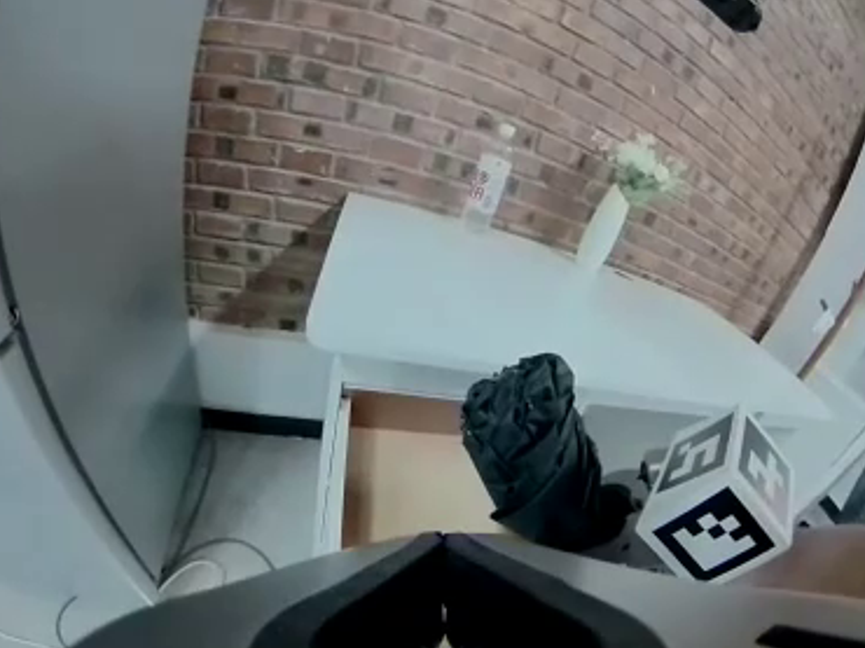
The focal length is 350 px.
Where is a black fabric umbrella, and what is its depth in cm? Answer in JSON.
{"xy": [529, 445], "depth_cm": 21.8}
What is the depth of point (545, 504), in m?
0.226
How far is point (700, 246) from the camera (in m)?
0.988
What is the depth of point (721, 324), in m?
0.916
